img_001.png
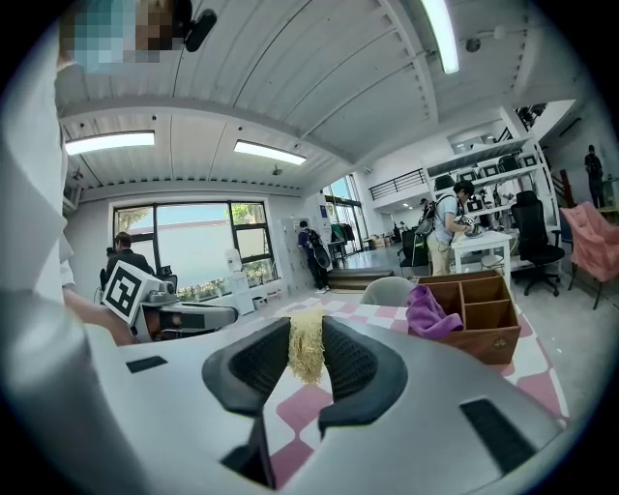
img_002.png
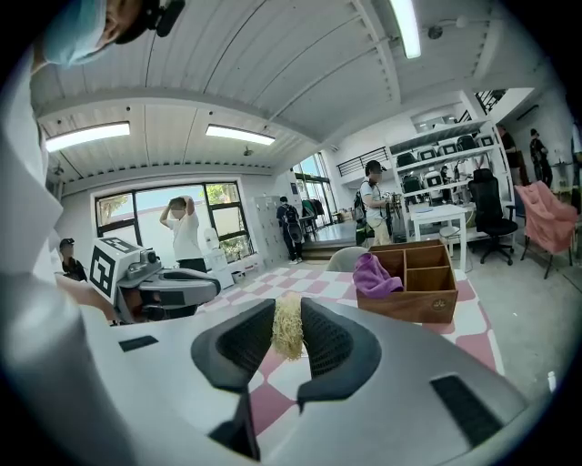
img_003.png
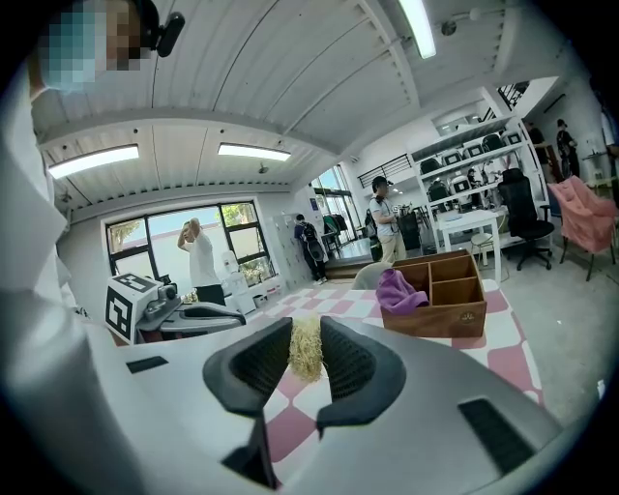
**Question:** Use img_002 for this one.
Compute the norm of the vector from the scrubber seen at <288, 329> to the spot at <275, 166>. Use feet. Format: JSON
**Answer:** {"value_ft": 14.7}

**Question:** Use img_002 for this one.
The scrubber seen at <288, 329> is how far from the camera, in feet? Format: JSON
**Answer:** {"value_ft": 0.3}

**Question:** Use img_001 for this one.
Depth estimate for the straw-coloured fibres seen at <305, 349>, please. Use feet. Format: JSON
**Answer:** {"value_ft": 0.3}

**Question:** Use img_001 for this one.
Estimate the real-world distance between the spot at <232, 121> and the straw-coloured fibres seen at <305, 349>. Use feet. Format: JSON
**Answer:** {"value_ft": 7.4}

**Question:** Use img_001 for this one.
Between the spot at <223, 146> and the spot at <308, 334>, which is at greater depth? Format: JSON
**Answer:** {"value": "spot at <223, 146>"}

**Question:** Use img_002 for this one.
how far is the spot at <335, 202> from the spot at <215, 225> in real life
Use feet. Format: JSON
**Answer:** {"value_ft": 14.3}

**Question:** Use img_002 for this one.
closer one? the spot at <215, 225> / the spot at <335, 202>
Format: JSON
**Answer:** {"value": "spot at <215, 225>"}

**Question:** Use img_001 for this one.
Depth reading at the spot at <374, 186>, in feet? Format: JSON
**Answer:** {"value_ft": 16.3}

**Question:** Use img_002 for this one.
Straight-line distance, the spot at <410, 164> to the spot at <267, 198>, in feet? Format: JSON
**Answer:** {"value_ft": 9.9}

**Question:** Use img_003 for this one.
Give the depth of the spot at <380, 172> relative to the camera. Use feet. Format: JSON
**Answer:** {"value_ft": 15.7}

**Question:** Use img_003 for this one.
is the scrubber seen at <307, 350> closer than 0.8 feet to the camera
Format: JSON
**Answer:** {"value": true}

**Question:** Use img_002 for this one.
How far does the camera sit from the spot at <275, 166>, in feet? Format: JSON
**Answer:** {"value_ft": 13.2}

